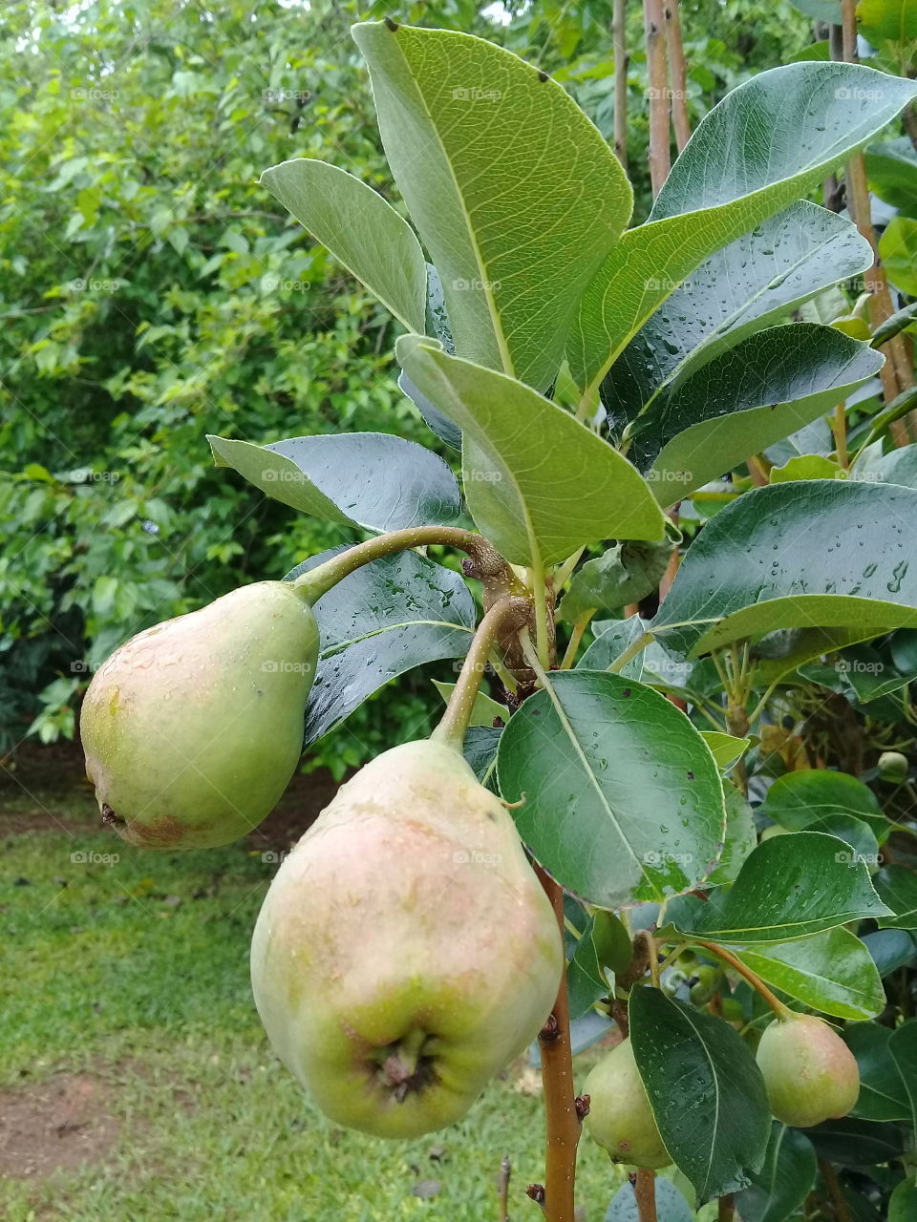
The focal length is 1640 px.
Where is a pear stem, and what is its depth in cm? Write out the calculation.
Pixel: (395, 544)
Edges: (292, 583), (488, 541)
Size in pixels = sqrt((488 - 292)^2 + (583 - 541)^2) = 200 px
True size: about 4.7 cm
Depth = focal length * true size / size in pixels = 1640 * 4.7 / 200 = 38.5 cm
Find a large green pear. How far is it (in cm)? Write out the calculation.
Pixel: (406, 947)
Edges: (380, 1134), (436, 742)
Size in pixels = sqrt((436 - 380)^2 + (1134 - 742)^2) = 396 px
True size: about 7.4 cm
Depth = focal length * true size / size in pixels = 1640 * 7.4 / 396 = 30.6 cm
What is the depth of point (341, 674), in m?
0.423
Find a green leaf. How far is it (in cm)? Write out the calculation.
Pixel: (497, 187)
Edges: (431, 30), (555, 374)
Size in pixels = sqrt((555 - 431)^2 + (374 - 30)^2) = 366 px
True size: about 7.6 cm
Depth = focal length * true size / size in pixels = 1640 * 7.6 / 366 = 34.1 cm
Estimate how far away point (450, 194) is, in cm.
34.2
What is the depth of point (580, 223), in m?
0.346
